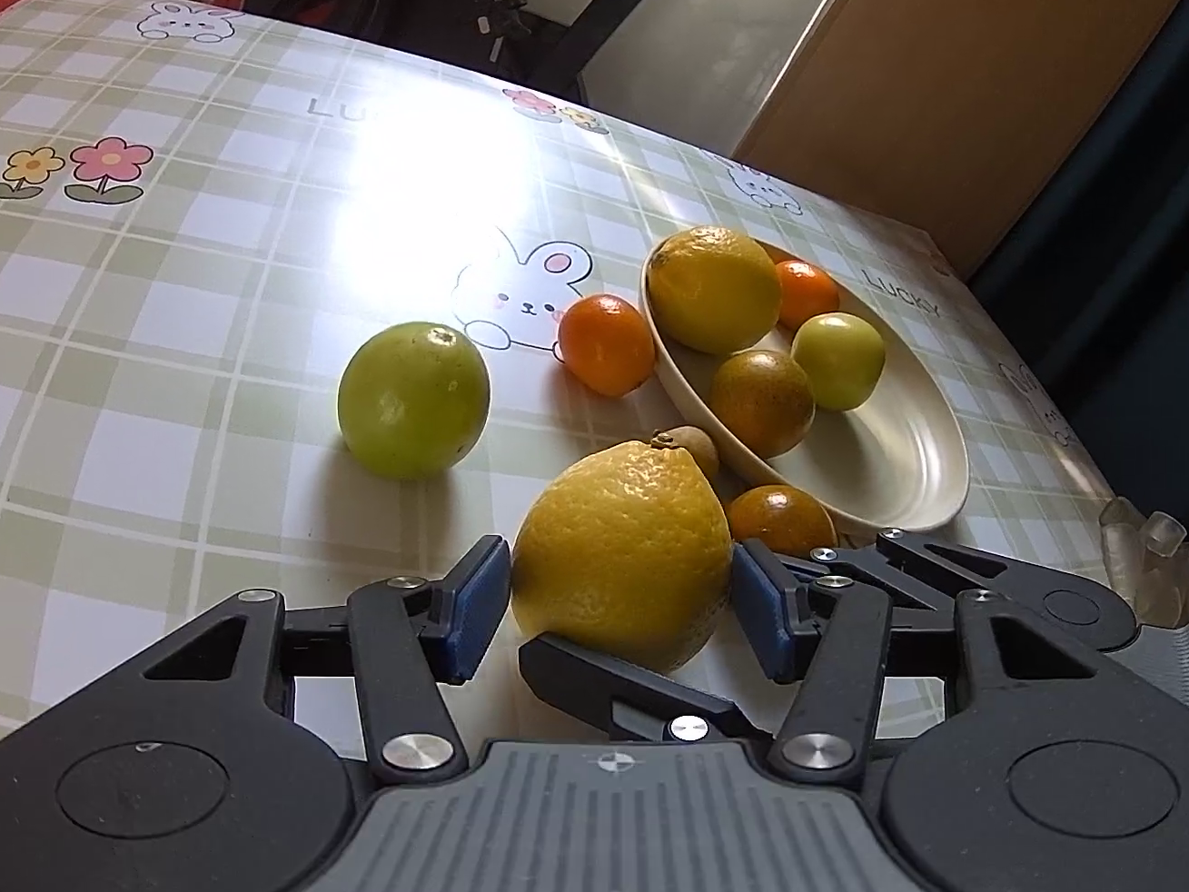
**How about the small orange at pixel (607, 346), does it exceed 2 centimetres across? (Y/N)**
Y

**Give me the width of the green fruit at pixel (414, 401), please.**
approximately 4.4 centimetres

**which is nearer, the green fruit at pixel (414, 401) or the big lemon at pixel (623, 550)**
the big lemon

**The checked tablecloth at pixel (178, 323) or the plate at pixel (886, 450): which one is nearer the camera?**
the checked tablecloth

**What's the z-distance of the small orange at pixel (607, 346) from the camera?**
approximately 25.0 centimetres

